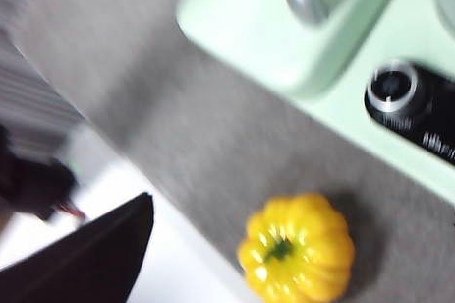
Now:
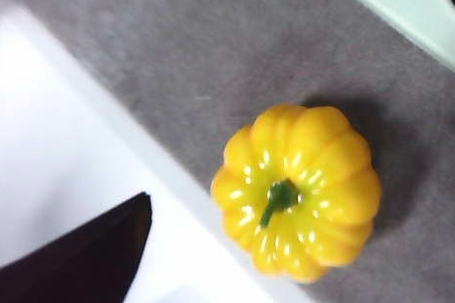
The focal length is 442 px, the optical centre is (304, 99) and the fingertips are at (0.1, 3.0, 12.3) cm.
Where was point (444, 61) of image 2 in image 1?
[381, 157]
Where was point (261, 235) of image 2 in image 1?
[269, 282]
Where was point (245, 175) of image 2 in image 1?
[260, 239]
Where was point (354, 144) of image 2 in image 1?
[330, 213]
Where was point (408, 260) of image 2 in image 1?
out of view
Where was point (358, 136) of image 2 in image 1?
[334, 209]
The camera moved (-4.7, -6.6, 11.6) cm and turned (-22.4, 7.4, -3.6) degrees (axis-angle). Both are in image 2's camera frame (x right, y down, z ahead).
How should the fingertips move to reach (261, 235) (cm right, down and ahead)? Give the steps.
Match in image 1: (269, 282)
Lens distortion: small
Corrected for the turn = (269, 282) rotated by (22.4, -7.4, 3.6) degrees = (209, 97)
Disparity in y = 97 - 235 = -138 px
Pixels from centre = 97 - 99 = -2 px
Depth = (focal length × move down - pixels from centre × move ahead) / disparity = (442 × (-6.6) - (-2) × 11.6) / (-138) = (-2917.2 - (-23.2)) / (-138) = -2894 / (-138) = 21.0 cm
Right of the camera = (x - centre x) × depth / focal length = (261 - 304) × 21.0 / 442 = -2.0 cm
Down from the camera = (y - centre y) × depth / focal length = (235 - 99) × 21.0 / 442 = 6.5 cm
Offset = (right, down, depth) - fingertips = (-2.0, 6.5, 21.0) - (0.1, 3.0, 12.3) = (-2.1, 3.5, 8.7) cm
Between the fingers? no
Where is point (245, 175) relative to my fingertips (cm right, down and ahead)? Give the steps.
Match in image 1: (260, 239)
Lens distortion: small
Corrected for the turn = (260, 239) rotated by (22.4, -7.4, 3.6) degrees = (201, 58)
Disparity in y = 58 - 175 = -117 px
Pixels from centre = 58 - 99 = -41 px
Depth = (focal length × move down - pixels from centre × move ahead) / disparity = (442 × (-6.6) - (-41) × 11.6) / (-117) = (-2917.2 - (-475.6)) / (-117) = -2441.6 / (-117) = 20.9 cm
Right of the camera = (x - centre x) × depth / focal length = (245 - 304) × 20.9 / 442 = -2.8 cm
Down from the camera = (y - centre y) × depth / focal length = (175 - 99) × 20.9 / 442 = 3.6 cm
Offset = (right, down, depth) - fingertips = (-2.8, 3.6, 20.9) - (0.1, 3.0, 12.3) = (-2.9, 0.6, 8.6) cm
Between the fingers? no
